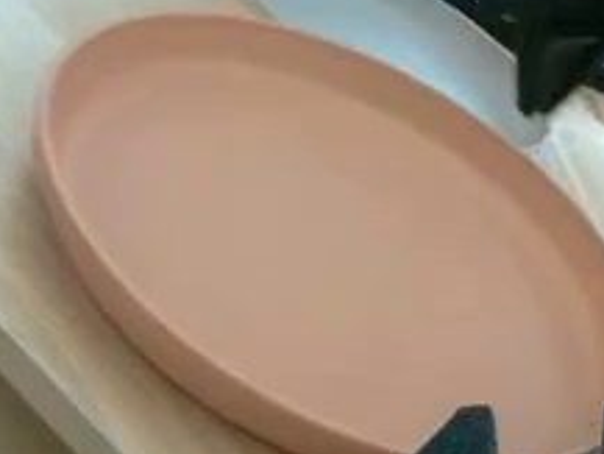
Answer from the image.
Depth difference? the point at (416, 168) vs. the point at (104, 285).
A: 9.7 inches B: 4.9 inches
B

Is it the point at (160, 341) or the point at (530, 246) that's closer to the camera?
A: the point at (530, 246) B: the point at (160, 341)
B

The point at (15, 98) or the point at (302, 4): which one is nearer the camera?
A: the point at (15, 98) B: the point at (302, 4)
A

